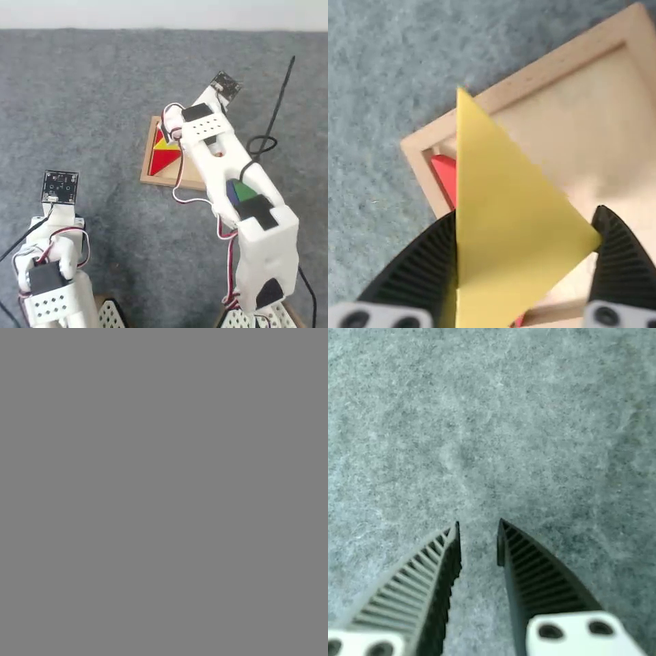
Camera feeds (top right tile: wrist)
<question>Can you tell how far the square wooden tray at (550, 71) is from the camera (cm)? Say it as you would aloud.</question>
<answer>Twelve centimetres.</answer>
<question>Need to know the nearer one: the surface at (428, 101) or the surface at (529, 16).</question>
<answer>The surface at (529, 16).</answer>
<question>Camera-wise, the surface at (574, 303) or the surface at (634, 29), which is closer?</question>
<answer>The surface at (634, 29).</answer>
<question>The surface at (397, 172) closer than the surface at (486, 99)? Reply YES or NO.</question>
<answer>NO.</answer>
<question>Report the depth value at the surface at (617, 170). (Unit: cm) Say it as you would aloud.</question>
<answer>Thirteen centimetres.</answer>
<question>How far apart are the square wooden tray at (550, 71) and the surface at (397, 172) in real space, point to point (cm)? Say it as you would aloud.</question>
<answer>Ten centimetres.</answer>
